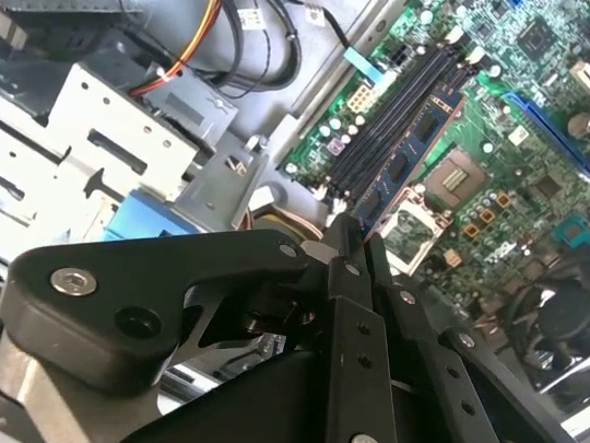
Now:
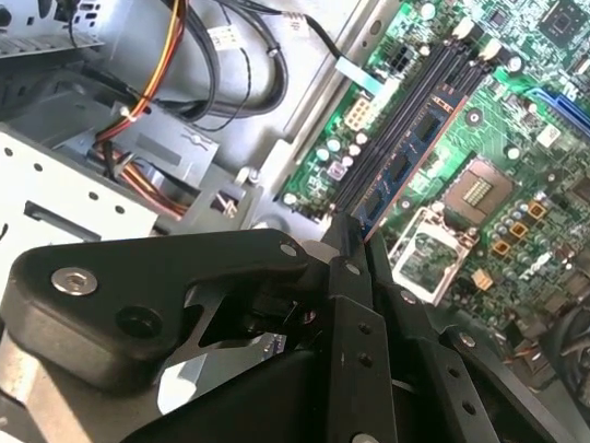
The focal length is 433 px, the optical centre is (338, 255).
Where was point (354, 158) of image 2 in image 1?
[352, 136]
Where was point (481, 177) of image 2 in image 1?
[459, 166]
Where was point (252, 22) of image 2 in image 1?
[277, 8]
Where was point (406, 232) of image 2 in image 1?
[391, 209]
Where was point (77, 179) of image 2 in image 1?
[136, 114]
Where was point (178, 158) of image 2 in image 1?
[201, 118]
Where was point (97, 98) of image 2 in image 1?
[135, 59]
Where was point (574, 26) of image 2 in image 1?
[545, 45]
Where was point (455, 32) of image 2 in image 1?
[447, 37]
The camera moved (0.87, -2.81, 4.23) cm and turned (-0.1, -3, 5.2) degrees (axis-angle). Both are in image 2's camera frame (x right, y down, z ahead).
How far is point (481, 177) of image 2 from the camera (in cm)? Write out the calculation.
Same point in image 1: (459, 166)
Lens distortion: small
Without the rotation = (459, 166) rotated by (0.1, 3, -5.2) degrees = (475, 152)
Parallax in y = 152 - 177 = -25 px
Pixels from centre = 152 - 255 = -103 px
Depth = (focal length · move down - pixels from centre · move ahead) / parallax = (433 · (-2.81) - (-103) · 4.23) / (-25) = (-1216.73 - (-435.69)) / (-25) = -781.04 / (-25) = 31.2 cm
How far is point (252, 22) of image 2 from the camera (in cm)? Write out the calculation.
Same point in image 1: (277, 8)
Lens distortion: small
Without the rotation = (277, 8) rotated by (0.1, 3, -5.2) degrees = (278, 14)
Parallax in x = 278 - 252 = 26 px
Pixels from centre = 278 - 338 = -60 px
Depth = (focal length · move right - pixels from centre · move ahead) / parallax = (433 · 0.87 - (-60) · 4.23) / 26 = (376.71 - (-253.8)) / 26 = 630.51 / 26 = 24.3 cm
